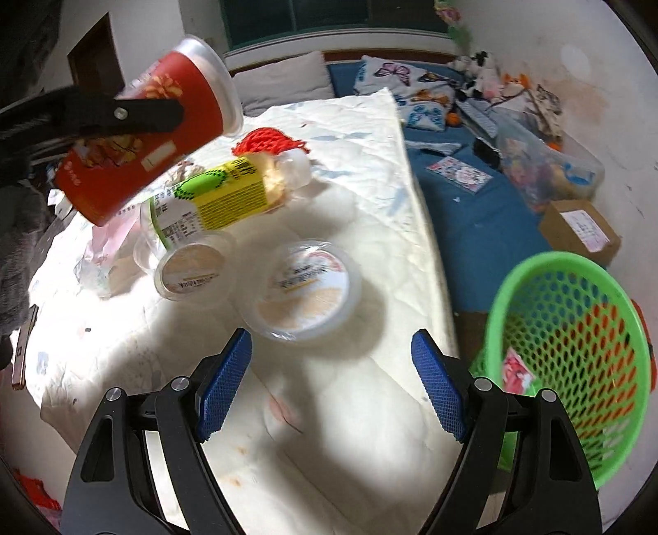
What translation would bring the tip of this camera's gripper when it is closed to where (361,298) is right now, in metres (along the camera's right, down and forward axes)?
(0.019, -0.015, 0.038)

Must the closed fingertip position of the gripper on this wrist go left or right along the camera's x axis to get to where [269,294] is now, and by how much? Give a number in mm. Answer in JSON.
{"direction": "left", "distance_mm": 37}

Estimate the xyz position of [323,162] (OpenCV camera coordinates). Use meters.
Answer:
(-0.010, -0.127, 0.297)

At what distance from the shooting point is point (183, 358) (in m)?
0.148

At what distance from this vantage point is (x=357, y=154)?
0.993 feet

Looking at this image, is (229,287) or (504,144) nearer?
(229,287)

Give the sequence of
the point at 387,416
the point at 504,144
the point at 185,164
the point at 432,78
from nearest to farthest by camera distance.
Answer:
the point at 387,416 < the point at 185,164 < the point at 504,144 < the point at 432,78

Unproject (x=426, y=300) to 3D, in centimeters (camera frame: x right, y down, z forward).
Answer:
(6.3, 2.3, 15.9)

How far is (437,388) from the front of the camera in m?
0.080

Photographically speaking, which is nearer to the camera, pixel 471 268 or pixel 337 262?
pixel 337 262

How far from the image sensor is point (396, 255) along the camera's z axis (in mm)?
186

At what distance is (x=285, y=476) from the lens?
9.8 cm

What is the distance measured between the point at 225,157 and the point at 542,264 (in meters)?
0.469

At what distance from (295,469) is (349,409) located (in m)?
0.046

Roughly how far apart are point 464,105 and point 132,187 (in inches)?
62.14

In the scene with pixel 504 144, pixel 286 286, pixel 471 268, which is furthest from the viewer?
pixel 504 144

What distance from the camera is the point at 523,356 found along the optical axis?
1.060 ft

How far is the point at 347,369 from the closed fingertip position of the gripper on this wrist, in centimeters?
2.6

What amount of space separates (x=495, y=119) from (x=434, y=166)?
49.5cm

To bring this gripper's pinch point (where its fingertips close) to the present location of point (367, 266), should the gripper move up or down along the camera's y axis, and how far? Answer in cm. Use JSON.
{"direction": "up", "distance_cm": 3.5}

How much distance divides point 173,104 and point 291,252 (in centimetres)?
11.5

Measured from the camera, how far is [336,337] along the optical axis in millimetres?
151

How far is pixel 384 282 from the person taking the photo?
17.3 centimetres

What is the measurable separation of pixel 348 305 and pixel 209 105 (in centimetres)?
13.5

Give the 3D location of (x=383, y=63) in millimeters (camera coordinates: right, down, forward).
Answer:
(301, -1172, 1104)

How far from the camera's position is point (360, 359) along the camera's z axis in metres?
0.140

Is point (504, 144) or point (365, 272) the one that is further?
point (504, 144)
